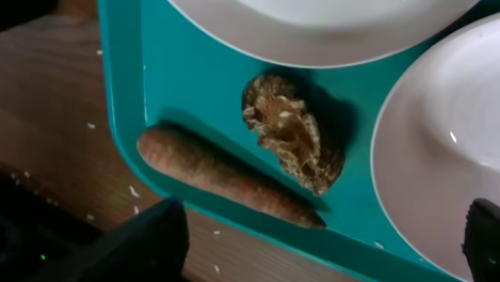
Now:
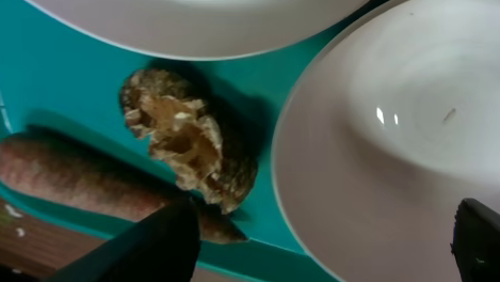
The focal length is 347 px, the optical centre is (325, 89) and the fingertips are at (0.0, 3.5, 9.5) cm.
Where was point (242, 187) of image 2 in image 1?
[334, 172]
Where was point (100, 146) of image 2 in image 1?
[213, 139]
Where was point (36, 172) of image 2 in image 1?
[170, 154]
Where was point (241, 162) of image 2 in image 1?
[334, 152]
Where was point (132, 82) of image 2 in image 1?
[254, 85]
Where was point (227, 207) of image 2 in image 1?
[319, 190]
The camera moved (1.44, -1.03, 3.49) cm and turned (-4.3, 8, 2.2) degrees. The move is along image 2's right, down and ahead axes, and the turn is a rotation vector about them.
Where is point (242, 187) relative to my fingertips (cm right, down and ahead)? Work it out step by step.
Same point in image 1: (334, 172)
Lens distortion: small
Corrected for the turn = (334, 172) rotated by (4.3, -8, -2.2) degrees = (288, 146)
Shift in x = 288 - 242 = 46 px
Pixels from centre = 288 - 325 = -37 px
Depth = (focal length × move right - pixels from centre × move ahead) / shift = (347 × 1.44 - (-37) × 3.49) / 46 = (499.68 - (-129.13)) / 46 = 628.81 / 46 = 13.7 cm
Right of the camera = (x - centre x) × depth / focal length = (242 - 325) × 13.7 / 347 = -3.3 cm
Down from the camera = (y - centre y) × depth / focal length = (187 - 89) × 13.7 / 347 = 3.9 cm
From the fingertips = (right, down, depth) - fingertips = (-3.3, 3.9, 13.7) - (0.0, 3.5, 9.5) = (-3.3, 0.4, 4.2) cm
Is that point where the fingertips would close? no
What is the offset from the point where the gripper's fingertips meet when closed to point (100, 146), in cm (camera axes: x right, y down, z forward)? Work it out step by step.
Same point in image 1: (213, 139)
Lens distortion: small
Corrected for the turn = (213, 139) rotated by (4.3, -8, -2.2) degrees = (160, 120)
Shift in x = 160 - 100 = 60 px
Pixels from centre = 160 - 325 = -165 px
Depth = (focal length × move right - pixels from centre × move ahead) / shift = (347 × 1.44 - (-165) × 3.49) / 60 = (499.68 - (-575.85)) / 60 = 1075.53 / 60 = 17.9 cm
Right of the camera = (x - centre x) × depth / focal length = (100 - 325) × 17.9 / 347 = -11.6 cm
Down from the camera = (y - centre y) × depth / focal length = (146 - 89) × 17.9 / 347 = 2.9 cm
From the fingertips = (right, down, depth) - fingertips = (-11.6, 2.9, 17.9) - (0.0, 3.5, 9.5) = (-11.6, -0.6, 8.4) cm
Is that point where the fingertips would close? no
